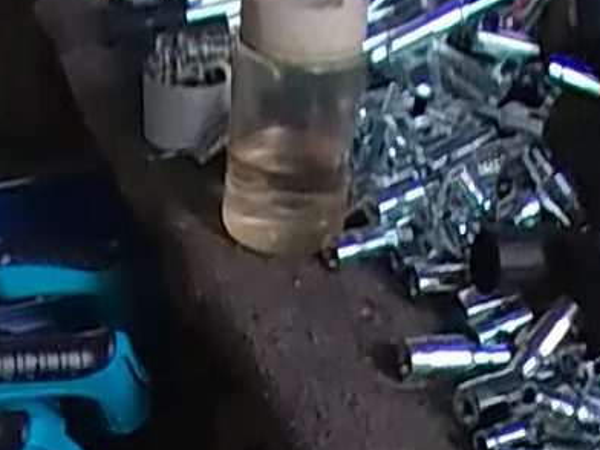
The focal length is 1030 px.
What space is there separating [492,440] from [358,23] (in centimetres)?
21.4

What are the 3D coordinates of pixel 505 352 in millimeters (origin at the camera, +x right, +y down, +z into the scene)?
(98, 61, 487)

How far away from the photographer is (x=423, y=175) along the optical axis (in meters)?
0.595

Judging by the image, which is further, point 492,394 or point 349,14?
point 349,14

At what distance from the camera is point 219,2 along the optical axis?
833mm

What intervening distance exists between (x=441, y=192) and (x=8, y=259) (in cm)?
32.2

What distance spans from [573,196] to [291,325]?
0.160m

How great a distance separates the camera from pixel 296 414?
1.499 ft

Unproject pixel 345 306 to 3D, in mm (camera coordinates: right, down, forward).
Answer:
(24, 43, 538)

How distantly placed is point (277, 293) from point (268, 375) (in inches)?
2.79

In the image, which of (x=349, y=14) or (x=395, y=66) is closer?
(x=349, y=14)

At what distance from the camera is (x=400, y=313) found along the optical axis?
21.02 inches

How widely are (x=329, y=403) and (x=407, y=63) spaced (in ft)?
1.004

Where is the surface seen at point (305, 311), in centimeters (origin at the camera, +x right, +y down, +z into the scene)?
(0.3, 4.5, 53.5)

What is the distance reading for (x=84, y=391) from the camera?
61.2 cm

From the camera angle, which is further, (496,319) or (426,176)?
(426,176)

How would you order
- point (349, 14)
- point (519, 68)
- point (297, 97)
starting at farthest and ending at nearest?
point (519, 68), point (297, 97), point (349, 14)

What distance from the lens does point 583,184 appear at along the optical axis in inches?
21.06

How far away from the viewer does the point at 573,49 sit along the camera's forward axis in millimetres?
680

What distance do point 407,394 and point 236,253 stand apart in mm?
139

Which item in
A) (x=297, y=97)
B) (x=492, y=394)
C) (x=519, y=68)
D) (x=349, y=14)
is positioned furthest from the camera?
(x=519, y=68)

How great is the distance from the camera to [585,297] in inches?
18.70

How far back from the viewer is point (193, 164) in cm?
66.4
